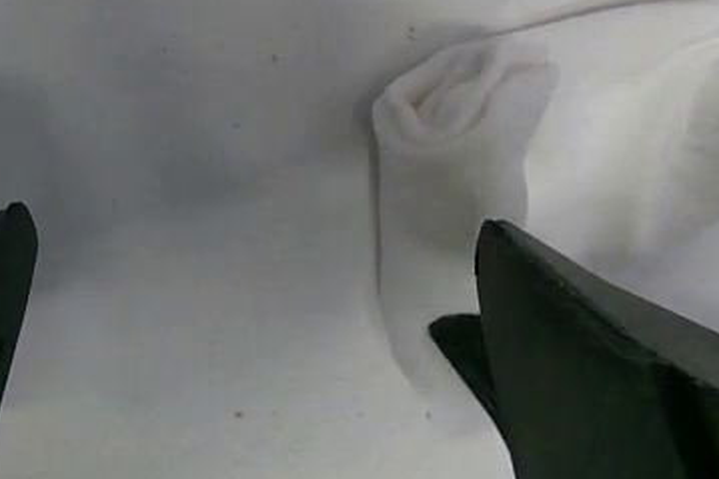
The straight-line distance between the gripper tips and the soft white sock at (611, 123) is 13 cm.
